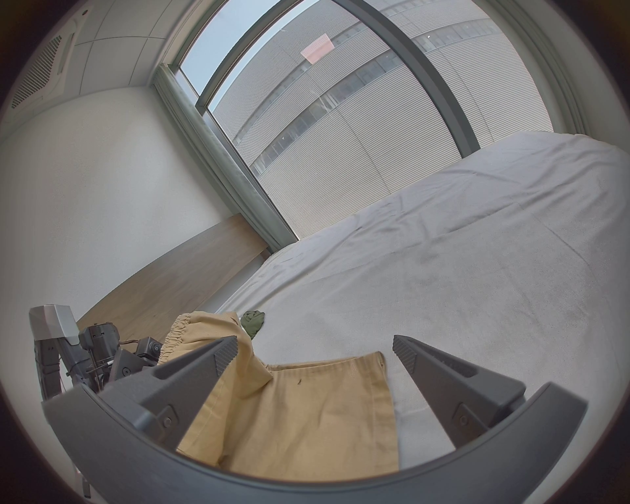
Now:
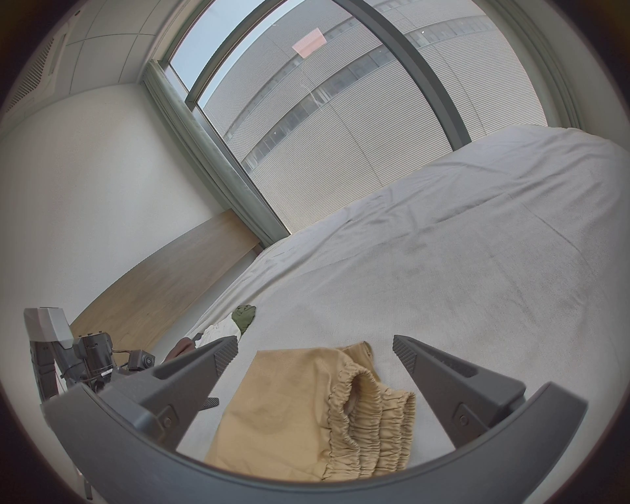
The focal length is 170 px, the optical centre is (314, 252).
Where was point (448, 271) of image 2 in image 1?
[460, 282]
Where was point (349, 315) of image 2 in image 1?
[362, 325]
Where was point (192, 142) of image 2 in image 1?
[202, 146]
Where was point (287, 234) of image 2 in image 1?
[296, 240]
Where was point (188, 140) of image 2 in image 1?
[199, 144]
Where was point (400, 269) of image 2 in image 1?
[413, 279]
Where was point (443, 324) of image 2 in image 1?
[456, 335]
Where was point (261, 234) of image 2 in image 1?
[269, 239]
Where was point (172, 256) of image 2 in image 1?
[181, 259]
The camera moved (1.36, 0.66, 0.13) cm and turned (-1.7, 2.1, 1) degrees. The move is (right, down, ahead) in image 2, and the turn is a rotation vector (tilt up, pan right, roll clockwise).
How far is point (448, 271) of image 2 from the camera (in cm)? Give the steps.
Match in image 1: (460, 282)
Lens distortion: too large to triangulate
Depth ~ 20.2 cm
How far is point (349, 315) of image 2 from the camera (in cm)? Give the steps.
Match in image 1: (362, 325)
Lens distortion: small
With the camera's turn undone = (362, 325) rotated by (1.7, -2.1, -1) degrees = (356, 318)
Disparity in x = 356 - 349 = 7 px, too small to triangulate
Depth ~ 26.0 cm
